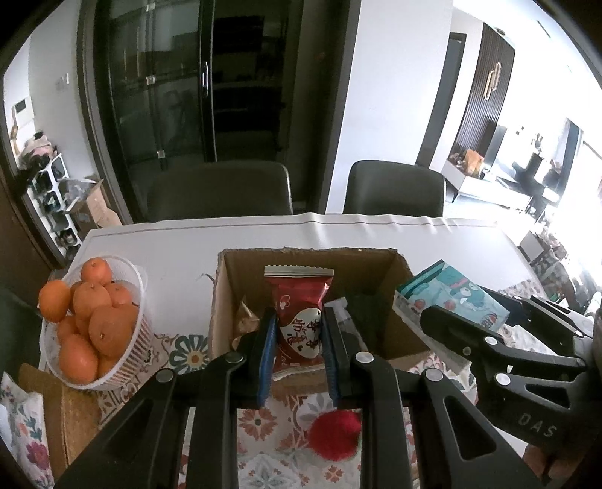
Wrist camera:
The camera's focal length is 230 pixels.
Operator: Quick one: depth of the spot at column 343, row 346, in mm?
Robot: 87 millimeters
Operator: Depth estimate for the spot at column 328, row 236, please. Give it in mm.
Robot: 525 millimeters
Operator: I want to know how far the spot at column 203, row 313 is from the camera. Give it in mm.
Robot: 367 millimeters
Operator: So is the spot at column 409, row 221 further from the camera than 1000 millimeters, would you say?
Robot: no
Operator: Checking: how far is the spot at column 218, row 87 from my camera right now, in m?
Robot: 1.026 meters
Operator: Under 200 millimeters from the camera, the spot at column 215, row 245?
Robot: no
